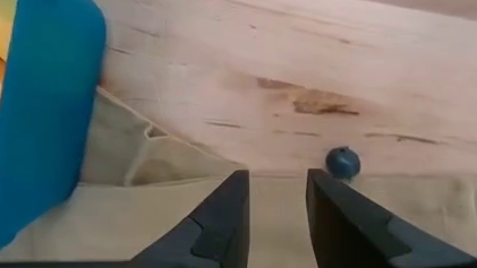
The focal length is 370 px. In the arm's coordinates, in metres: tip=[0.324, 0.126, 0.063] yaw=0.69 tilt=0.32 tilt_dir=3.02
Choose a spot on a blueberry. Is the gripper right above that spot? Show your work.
Blueberry: at (342, 158)
Where the gripper would land: (303, 141)
Gap right in the picture ≈ 0.019 m
Gap up in the picture ≈ -0.005 m
Picture right, in the arm's axes = (cos(yaw), sin(yaw)) = (cos(0.69), sin(0.69)) = (0.771, 0.637)
Picture up, in the arm's axes = (-sin(yaw), cos(yaw)) = (-0.637, 0.771)
Move = gap right · picture right + gap up · picture up = 0.019 · (0.771, 0.637) + (-0.005) · (-0.637, 0.771) = (0.018, 0.008) m
New position = tip + move = (0.324, 0.126) + (0.018, 0.008) = (0.342, 0.134) m
Length of the move = √(0.018² + 0.008²) = 0.01970 m
Lined up (within 0.02 m)? 0.01970 < 0.02, so yes
